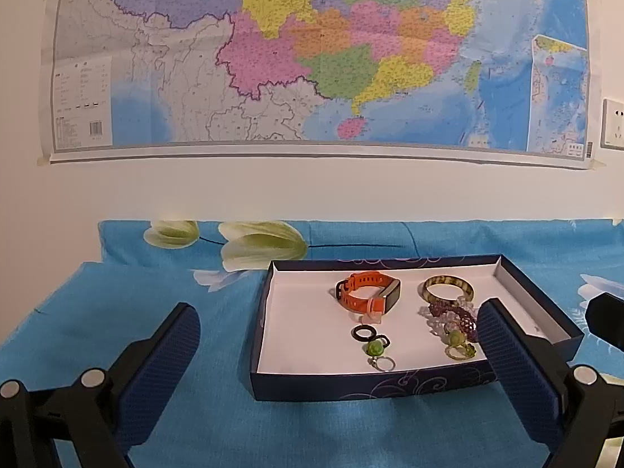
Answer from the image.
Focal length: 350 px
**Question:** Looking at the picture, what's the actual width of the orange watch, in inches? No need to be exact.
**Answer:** 3

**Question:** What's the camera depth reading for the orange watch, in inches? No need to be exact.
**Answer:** 13

